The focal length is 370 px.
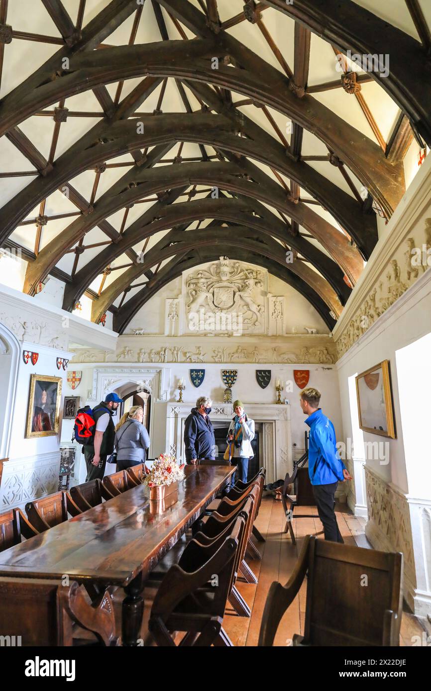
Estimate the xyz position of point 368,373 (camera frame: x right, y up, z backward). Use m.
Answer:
(2.16, -0.40, -5.23)

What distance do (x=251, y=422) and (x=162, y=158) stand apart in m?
5.32

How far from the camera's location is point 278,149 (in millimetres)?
5480

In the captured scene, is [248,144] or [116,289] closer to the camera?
[248,144]

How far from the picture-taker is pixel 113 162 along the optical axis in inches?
255

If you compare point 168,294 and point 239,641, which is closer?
point 239,641

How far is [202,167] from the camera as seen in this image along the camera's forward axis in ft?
23.2

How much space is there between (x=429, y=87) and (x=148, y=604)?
497cm

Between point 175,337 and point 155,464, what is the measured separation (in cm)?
689

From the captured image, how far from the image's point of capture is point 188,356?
1009 centimetres

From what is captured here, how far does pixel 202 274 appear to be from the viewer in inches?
423

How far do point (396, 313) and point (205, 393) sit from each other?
21.2ft

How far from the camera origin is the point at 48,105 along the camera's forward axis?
14.4 ft

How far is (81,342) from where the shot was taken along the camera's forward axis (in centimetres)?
907

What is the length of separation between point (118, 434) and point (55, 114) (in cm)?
450

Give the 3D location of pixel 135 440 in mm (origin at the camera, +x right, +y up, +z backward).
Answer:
(-1202, -1425, -5539)

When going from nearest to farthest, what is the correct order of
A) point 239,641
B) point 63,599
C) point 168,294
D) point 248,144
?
point 63,599 → point 239,641 → point 248,144 → point 168,294

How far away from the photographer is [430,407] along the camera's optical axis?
3770 millimetres

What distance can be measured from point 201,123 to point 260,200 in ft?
5.34

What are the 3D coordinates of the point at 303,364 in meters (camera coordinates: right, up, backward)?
(2.31, -0.49, -9.67)

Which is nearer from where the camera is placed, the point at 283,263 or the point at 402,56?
the point at 402,56

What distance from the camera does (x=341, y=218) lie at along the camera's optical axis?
16.8 ft

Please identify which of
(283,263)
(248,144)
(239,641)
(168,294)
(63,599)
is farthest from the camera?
(168,294)
